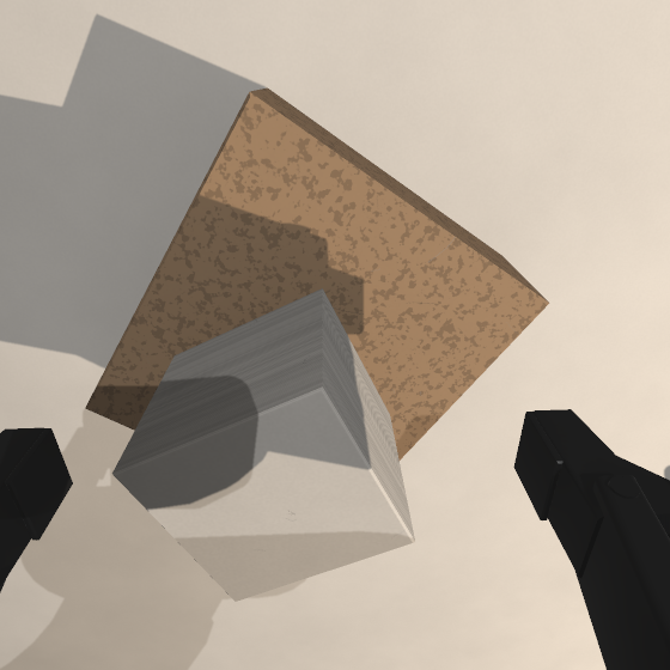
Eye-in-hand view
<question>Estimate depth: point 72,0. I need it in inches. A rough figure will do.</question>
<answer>The depth is 5 inches.</answer>
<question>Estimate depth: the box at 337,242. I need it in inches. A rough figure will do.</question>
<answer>The depth is 5 inches.</answer>
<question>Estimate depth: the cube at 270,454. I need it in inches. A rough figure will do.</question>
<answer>The depth is 4 inches.</answer>
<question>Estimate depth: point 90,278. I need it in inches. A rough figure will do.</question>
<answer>The depth is 7 inches.</answer>
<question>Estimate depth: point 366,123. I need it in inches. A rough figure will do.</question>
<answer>The depth is 6 inches.</answer>
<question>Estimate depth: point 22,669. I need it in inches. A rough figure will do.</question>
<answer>The depth is 12 inches.</answer>
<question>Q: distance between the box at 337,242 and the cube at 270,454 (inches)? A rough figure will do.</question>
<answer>They're about 2 inches apart.</answer>
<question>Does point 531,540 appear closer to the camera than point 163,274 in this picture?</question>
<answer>Nope.</answer>
